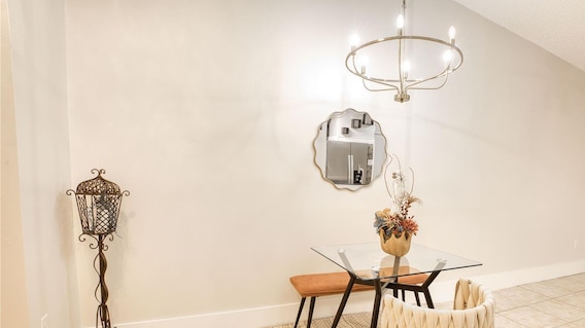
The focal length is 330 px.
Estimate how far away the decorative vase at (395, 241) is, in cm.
212.7
